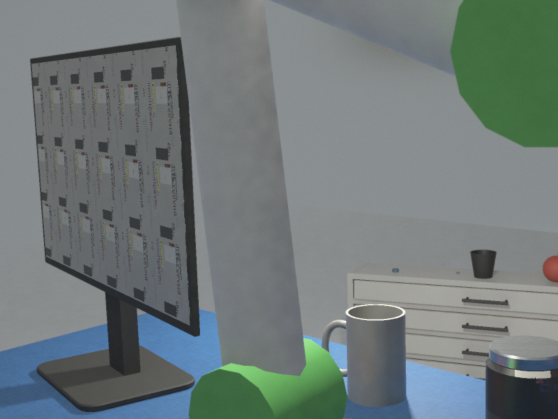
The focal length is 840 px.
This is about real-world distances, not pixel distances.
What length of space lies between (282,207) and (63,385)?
599mm

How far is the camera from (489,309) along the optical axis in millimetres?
2521

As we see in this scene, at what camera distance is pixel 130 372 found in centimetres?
120.3

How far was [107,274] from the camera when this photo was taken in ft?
3.888

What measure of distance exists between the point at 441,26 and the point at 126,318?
2.725 ft

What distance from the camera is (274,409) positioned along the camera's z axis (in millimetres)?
674

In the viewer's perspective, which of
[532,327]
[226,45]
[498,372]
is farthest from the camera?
[532,327]

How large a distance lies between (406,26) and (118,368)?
856mm

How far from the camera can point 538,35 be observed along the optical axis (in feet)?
1.288

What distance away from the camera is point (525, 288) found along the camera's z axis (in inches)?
97.16

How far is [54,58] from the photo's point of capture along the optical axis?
4.189 feet

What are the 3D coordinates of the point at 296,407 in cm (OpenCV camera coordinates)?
(1.4, 16.3, 69.6)

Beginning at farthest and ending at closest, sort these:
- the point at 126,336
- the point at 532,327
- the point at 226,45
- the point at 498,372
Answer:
1. the point at 532,327
2. the point at 126,336
3. the point at 498,372
4. the point at 226,45

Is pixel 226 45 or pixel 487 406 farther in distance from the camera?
pixel 487 406

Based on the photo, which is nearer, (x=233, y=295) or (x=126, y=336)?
(x=233, y=295)

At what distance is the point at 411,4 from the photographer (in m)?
0.476

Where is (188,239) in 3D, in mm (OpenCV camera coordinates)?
(-102, 34, 956)

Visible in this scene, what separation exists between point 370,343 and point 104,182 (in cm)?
41.8

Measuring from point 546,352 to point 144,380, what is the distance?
1.836 feet

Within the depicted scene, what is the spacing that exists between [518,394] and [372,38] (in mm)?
494

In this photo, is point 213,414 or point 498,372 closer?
point 213,414

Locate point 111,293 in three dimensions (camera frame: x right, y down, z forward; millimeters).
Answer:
(-235, 117, 1181)

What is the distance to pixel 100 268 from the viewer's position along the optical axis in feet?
3.956
